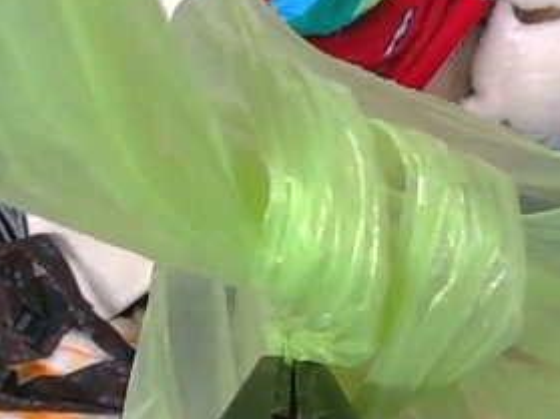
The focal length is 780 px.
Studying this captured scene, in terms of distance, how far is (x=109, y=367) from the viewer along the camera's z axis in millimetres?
640

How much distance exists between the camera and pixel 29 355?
2.208ft

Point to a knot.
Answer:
(388, 259)

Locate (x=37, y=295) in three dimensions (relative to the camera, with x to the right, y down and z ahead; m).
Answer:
(-0.212, 0.076, 0.680)

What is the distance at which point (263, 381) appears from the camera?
12.3 cm

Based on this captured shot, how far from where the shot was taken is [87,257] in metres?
0.697

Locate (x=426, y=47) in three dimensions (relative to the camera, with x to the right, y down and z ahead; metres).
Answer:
(0.117, -0.129, 0.636)

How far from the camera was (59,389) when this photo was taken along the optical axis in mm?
642

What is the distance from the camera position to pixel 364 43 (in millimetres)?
667

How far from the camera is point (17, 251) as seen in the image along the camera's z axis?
68.8 cm

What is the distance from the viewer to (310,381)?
0.400ft

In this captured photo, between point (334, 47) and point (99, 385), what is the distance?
347 millimetres

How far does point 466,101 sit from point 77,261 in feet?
1.216

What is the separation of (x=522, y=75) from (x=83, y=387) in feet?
1.456
